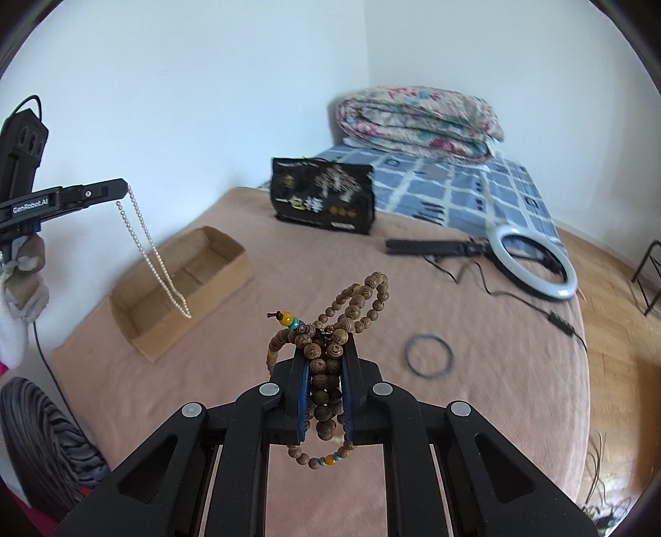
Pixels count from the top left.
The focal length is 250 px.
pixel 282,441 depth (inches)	2.6
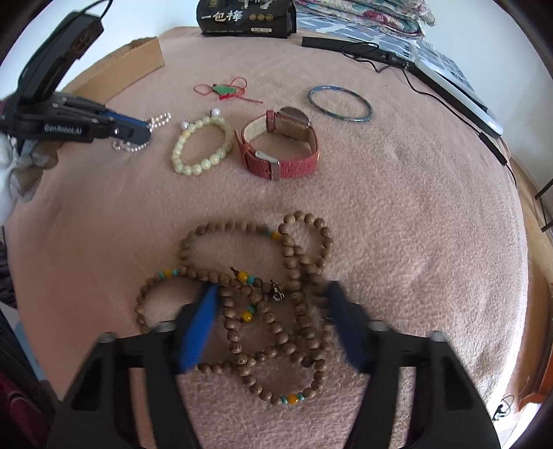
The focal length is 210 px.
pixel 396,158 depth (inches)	6.0
